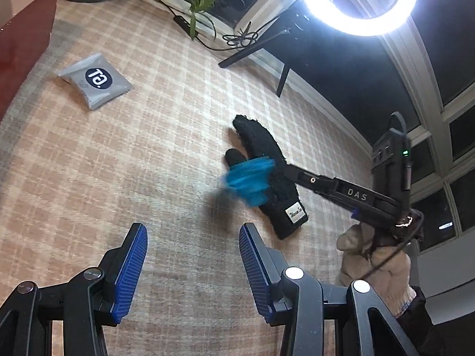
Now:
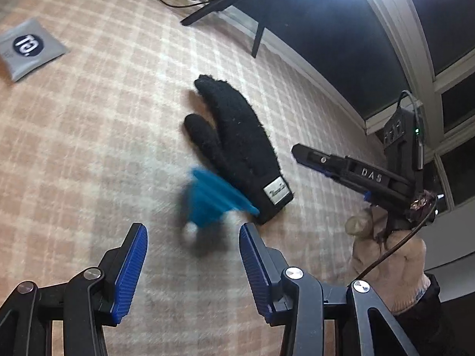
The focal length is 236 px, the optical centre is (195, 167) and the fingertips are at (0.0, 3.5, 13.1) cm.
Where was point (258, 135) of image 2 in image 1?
[281, 167]
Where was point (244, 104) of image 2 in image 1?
[271, 140]
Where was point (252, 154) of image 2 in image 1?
[276, 182]
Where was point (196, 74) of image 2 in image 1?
[233, 114]
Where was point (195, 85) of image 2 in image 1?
[232, 124]
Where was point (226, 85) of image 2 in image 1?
[257, 124]
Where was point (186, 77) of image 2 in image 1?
[226, 117]
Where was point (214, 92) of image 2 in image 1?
[247, 130]
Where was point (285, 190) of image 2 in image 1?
[302, 213]
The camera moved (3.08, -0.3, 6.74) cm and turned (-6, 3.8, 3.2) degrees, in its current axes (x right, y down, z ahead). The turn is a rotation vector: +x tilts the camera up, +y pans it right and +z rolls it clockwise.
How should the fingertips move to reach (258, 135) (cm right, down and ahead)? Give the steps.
Match in image 1: (281, 167)
Lens distortion: small
Without the rotation = (281, 167) rotated by (6, -3.8, -3.2) degrees = (263, 138)
Shift in x = 263 − 258 = 5 px, too small to triangulate
Estimated depth ≈ 29.6 cm
Right of the camera ≈ 8.1 cm
Down from the camera ≈ -4.1 cm
From the fingertips = (right, down, depth) − fingertips = (8.1, -4.1, 29.6) − (0.0, 3.5, 13.1) = (8.1, -7.6, 16.5) cm
Would closing now pinch that exact spot? no
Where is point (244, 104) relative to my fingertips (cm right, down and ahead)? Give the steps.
Match in image 1: (271, 140)
Lens distortion: small
Without the rotation = (271, 140) rotated by (6, -3.8, -3.2) degrees = (253, 112)
Shift in x = 253 − 244 = 9 px, too small to triangulate
Estimated depth ≈ 30.7 cm
Right of the camera ≈ 6.7 cm
Down from the camera ≈ -8.6 cm
From the fingertips = (right, down, depth) − fingertips = (6.7, -8.6, 30.7) − (0.0, 3.5, 13.1) = (6.7, -12.1, 17.6) cm
Would closing now pinch that exact spot? no
